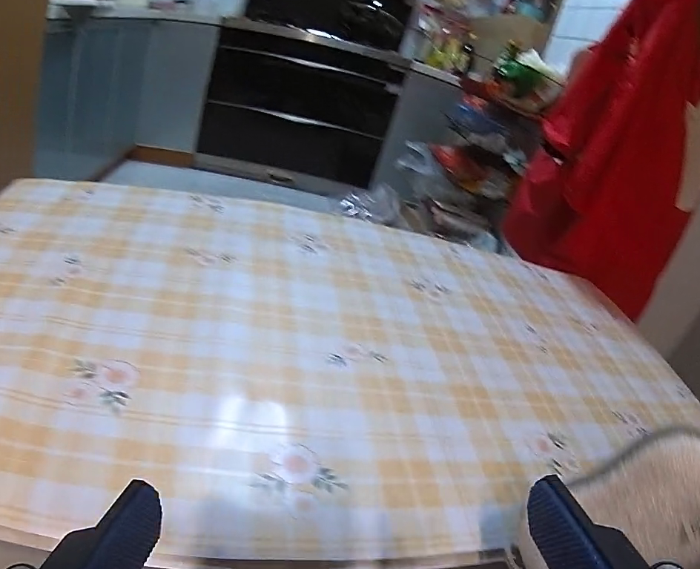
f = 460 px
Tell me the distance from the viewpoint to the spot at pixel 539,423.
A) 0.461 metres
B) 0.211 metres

A

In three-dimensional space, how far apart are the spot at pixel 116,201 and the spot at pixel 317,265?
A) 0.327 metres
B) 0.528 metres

A

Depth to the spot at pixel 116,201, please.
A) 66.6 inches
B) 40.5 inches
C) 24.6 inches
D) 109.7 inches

C

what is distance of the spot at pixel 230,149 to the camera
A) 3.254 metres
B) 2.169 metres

B

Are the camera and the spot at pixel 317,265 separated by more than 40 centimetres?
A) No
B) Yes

B

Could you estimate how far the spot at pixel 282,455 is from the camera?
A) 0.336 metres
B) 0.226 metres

A

